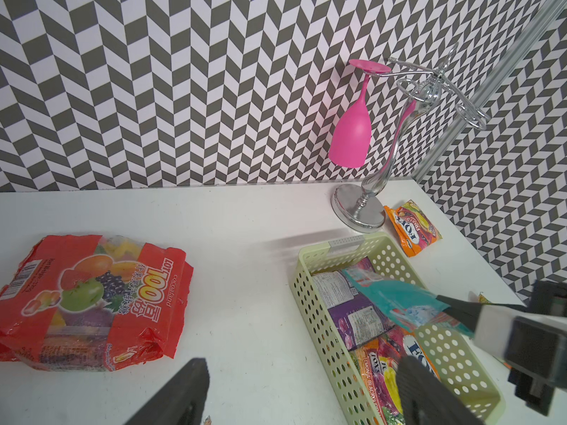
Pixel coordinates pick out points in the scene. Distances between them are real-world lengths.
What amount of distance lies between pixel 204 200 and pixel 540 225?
86.8 centimetres

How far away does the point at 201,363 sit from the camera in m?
0.087

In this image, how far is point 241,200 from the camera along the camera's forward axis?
53.6 cm

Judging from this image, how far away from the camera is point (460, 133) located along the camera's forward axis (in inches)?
30.77

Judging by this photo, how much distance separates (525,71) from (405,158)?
1.121 ft

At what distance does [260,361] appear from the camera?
1.076 ft

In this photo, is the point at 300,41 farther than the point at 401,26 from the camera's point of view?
No

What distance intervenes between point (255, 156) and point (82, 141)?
0.293 m

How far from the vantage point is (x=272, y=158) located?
1.815 ft

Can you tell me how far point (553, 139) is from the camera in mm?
600

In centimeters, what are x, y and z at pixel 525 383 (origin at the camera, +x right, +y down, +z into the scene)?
(20.0, 13.3, 18.4)

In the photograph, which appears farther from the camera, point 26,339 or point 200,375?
point 26,339

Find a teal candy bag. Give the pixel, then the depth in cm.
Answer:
[394, 298], 28.3 cm

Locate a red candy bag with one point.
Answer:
(78, 294)

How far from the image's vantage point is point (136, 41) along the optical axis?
32.9 centimetres

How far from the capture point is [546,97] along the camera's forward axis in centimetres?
60.7

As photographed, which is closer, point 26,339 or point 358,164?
point 26,339

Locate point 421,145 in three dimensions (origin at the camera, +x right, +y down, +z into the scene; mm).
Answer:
(435, -197, 752)

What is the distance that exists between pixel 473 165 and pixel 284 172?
2.071 ft
